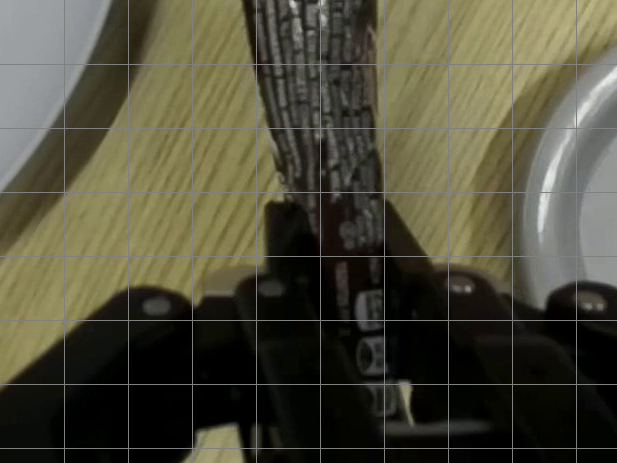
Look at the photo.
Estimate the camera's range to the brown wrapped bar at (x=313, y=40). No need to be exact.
6 in
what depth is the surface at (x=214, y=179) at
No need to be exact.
8 in
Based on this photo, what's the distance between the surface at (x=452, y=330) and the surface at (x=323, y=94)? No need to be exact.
2 in
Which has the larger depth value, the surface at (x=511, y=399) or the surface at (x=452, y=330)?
the surface at (x=452, y=330)
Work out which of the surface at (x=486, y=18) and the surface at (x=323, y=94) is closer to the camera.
the surface at (x=323, y=94)
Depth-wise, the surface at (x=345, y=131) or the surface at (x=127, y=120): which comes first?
the surface at (x=345, y=131)
